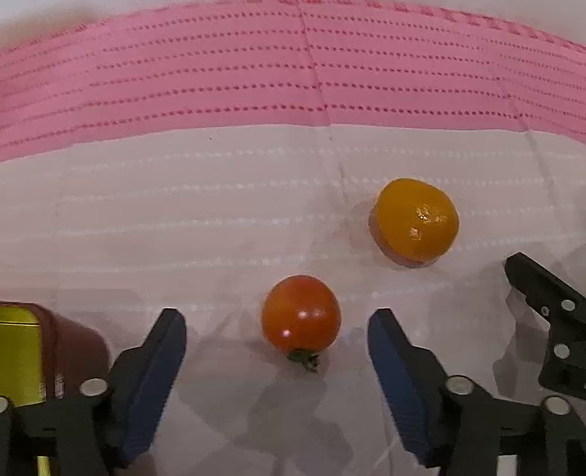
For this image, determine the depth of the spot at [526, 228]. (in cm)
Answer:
17.7 centimeters
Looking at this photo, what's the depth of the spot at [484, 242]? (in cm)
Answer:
17.2 centimeters
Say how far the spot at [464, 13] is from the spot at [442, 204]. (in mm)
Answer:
254 millimeters
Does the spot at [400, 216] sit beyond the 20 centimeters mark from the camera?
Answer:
no
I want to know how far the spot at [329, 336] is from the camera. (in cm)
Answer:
13.1 centimeters
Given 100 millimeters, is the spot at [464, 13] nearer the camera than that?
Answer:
no
